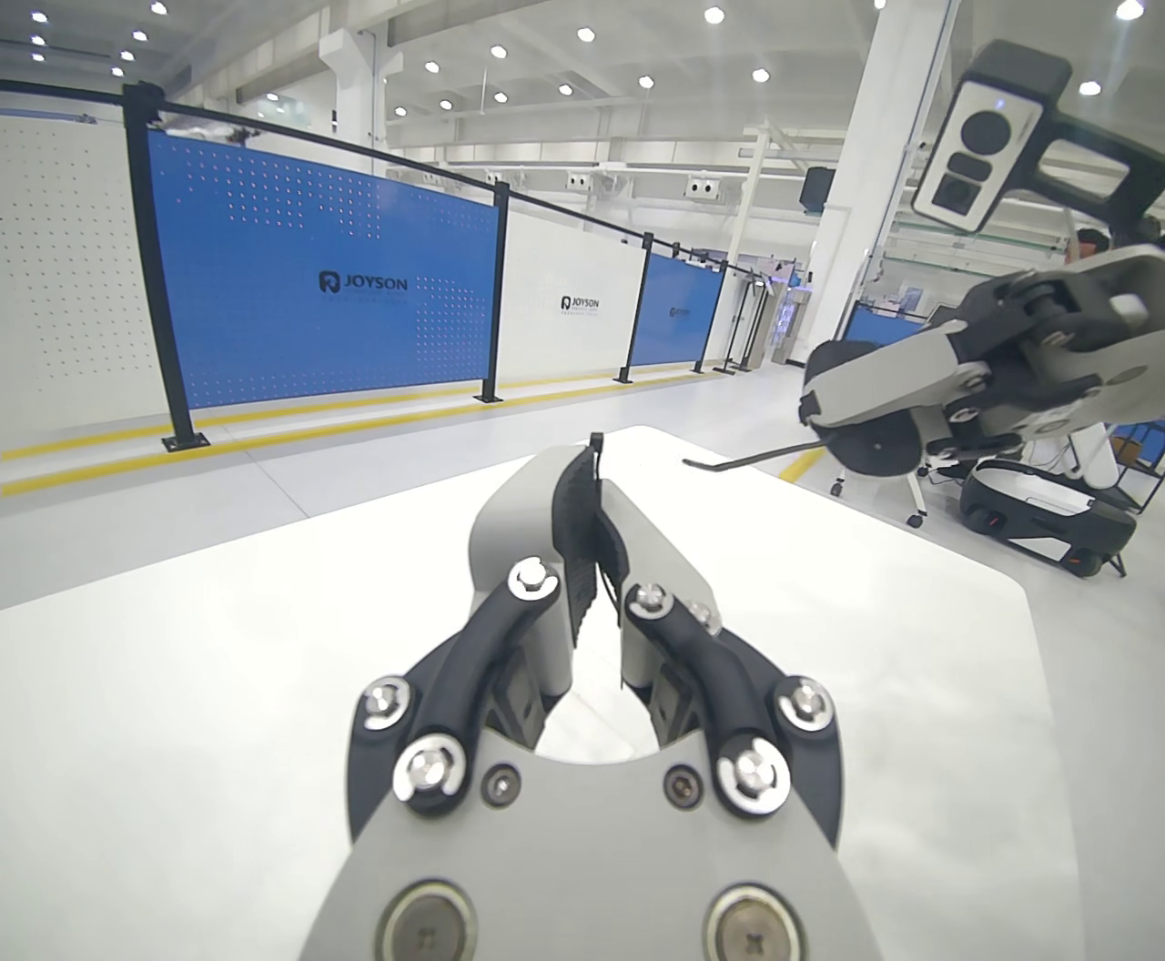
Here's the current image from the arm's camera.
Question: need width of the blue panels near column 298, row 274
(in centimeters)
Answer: around 90.6 centimeters

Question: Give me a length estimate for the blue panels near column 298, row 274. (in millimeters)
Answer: around 1386 millimeters

